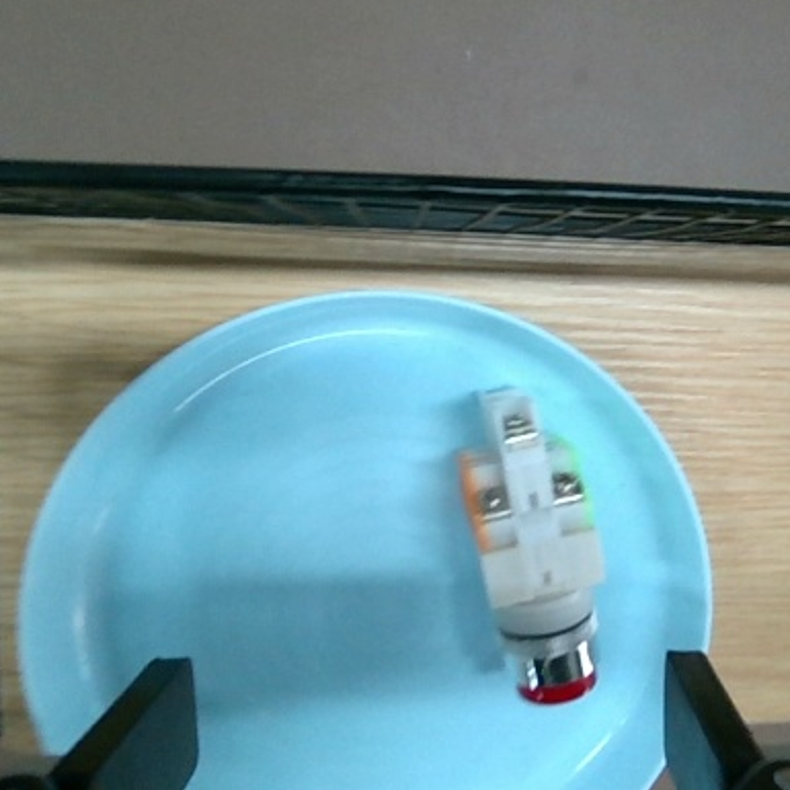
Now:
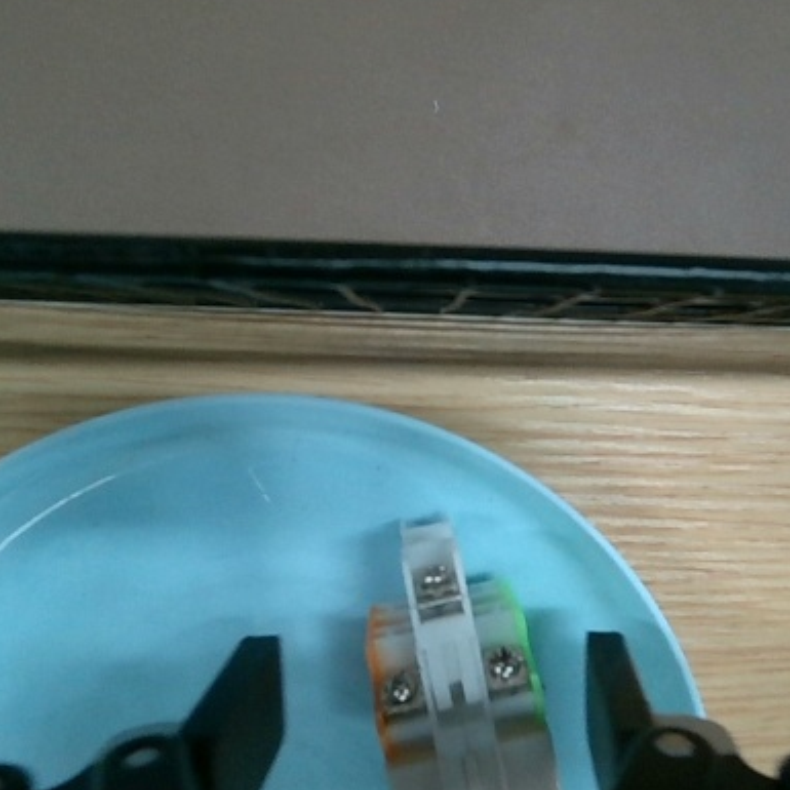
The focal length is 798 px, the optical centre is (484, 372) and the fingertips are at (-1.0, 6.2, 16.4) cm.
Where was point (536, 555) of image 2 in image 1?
[578, 417]
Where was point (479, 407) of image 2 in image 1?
[535, 305]
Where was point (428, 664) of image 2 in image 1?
[513, 480]
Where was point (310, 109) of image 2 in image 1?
[358, 57]
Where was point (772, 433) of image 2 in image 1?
[756, 328]
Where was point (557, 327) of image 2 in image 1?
[595, 244]
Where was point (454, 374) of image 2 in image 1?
[517, 280]
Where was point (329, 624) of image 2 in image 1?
[425, 468]
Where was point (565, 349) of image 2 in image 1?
[600, 262]
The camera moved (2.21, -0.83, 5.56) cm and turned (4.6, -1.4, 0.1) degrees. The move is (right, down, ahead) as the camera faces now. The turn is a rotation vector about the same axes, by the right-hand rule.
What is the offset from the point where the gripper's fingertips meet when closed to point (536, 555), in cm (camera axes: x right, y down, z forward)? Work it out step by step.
Same point in image 1: (578, 417)
Lens distortion: small
With the camera's turn undone = (578, 417) rotated by (-4.6, 1.4, -0.1) degrees = (599, 482)
Parallax in y = 482 − 555 = -73 px
Pixels from centre = 482 − 372 = 110 px
Depth = (focal length × move down − pixels from centre × move ahead) ÷ parallax = (798 × (-0.83) − 110 × 5.56) ÷ (-73) = (-662.34 − 611.6) ÷ (-73) = -1273.94 ÷ (-73) = 17.5 cm
Right of the camera = (x − centre x) × depth ÷ focal length = (536 − 484) × 17.5 ÷ 798 = 1.1 cm
Down from the camera = (y − centre y) × depth ÷ focal length = (555 − 372) × 17.5 ÷ 798 = 4.0 cm
From the fingertips = (right, down, depth) − fingertips = (1.1, 4.0, 17.5) − (-1.0, 6.2, 16.4) = (2.1, -2.2, 1.1) cm
Is that point where the fingertips would close? no
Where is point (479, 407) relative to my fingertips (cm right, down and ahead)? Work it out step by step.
Same point in image 1: (535, 305)
Lens distortion: small
With the camera's turn undone = (535, 305) rotated by (-4.6, 1.4, -0.1) degrees = (554, 369)
Parallax in x = 554 − 479 = 75 px
Pixels from centre = 554 − 484 = 70 px
Depth = (focal length × move right − pixels from centre × move ahead) ÷ parallax = (798 × 2.21 − 70 × 5.56) ÷ 75 = (1763.58 − 389.2) ÷ 75 = 1374.38 ÷ 75 = 18.3 cm
Right of the camera = (x − centre x) × depth ÷ focal length = (479 − 484) × 18.3 ÷ 798 = -0.1 cm
Down from the camera = (y − centre y) × depth ÷ focal length = (407 − 372) × 18.3 ÷ 798 = 0.8 cm
From the fingertips = (right, down, depth) − fingertips = (-0.1, 0.8, 18.3) − (-1.0, 6.2, 16.4) = (0.9, -5.4, 1.9) cm
Is that point where the fingertips would close? no
